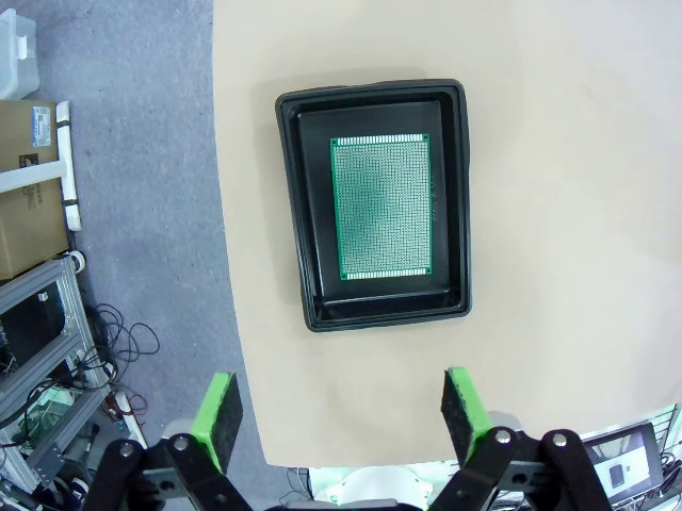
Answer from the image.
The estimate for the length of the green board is 0.119 m.
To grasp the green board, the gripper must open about 0.081 m.
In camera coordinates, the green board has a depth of 0.311 m.
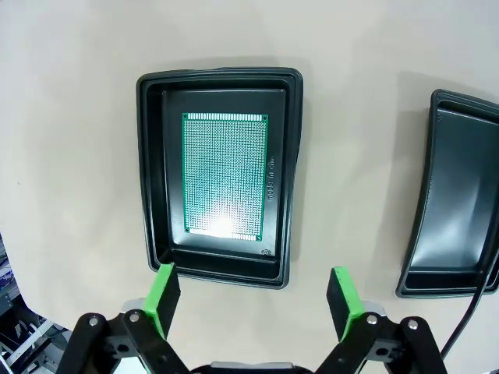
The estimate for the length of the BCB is 0.119 m.
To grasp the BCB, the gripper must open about 0.079 m.
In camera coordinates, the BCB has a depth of 0.255 m.
